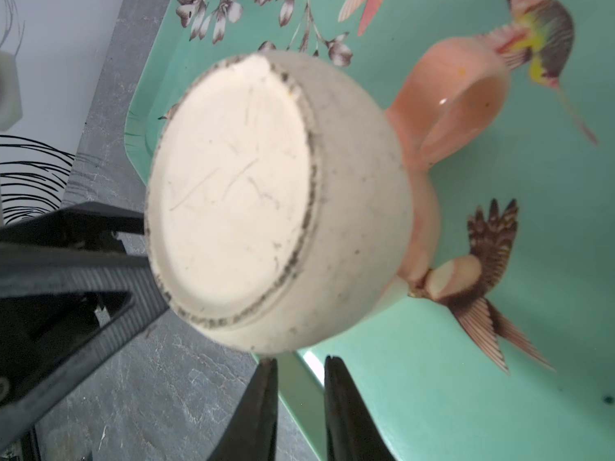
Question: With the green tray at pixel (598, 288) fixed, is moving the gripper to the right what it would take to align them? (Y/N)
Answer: Y

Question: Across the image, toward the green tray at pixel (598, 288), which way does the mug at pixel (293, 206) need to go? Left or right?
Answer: right

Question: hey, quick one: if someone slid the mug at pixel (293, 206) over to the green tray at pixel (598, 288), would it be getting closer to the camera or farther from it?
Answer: farther

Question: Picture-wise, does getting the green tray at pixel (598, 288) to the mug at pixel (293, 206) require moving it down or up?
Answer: up

